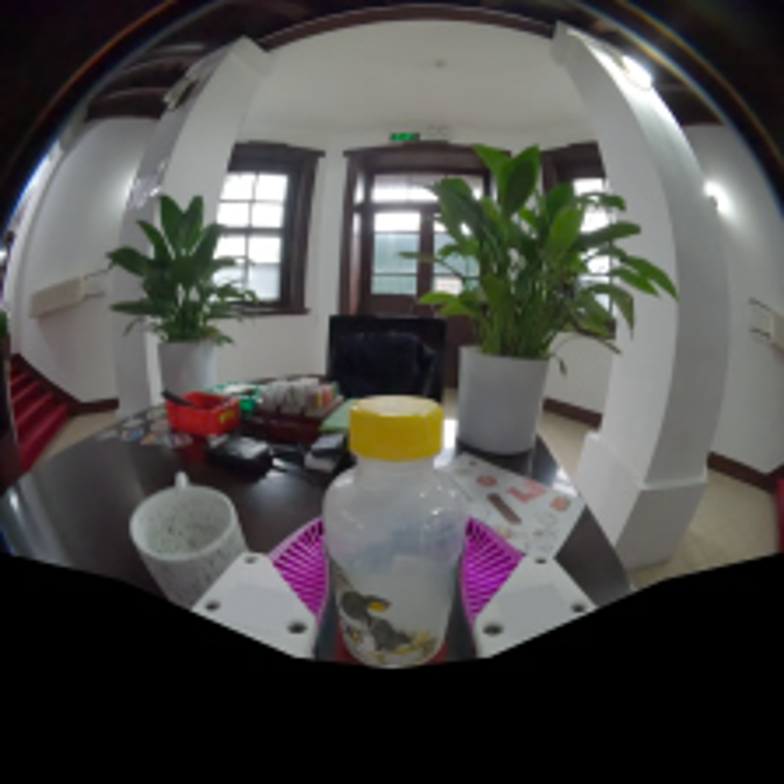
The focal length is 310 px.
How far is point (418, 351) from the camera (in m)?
0.93
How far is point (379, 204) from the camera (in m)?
3.21
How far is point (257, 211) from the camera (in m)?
2.85
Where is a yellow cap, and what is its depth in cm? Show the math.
Position in the image: (397, 428)
Edge pixels: (351, 428), (439, 428)
Size in the image = 439 - 351 = 88 px
Physical size ~ 3.0 cm
Depth = focal length * physical size / size in the image = 310 * 3.0 / 88 = 10.6 cm
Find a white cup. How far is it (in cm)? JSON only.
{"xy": [187, 533], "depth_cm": 19.8}
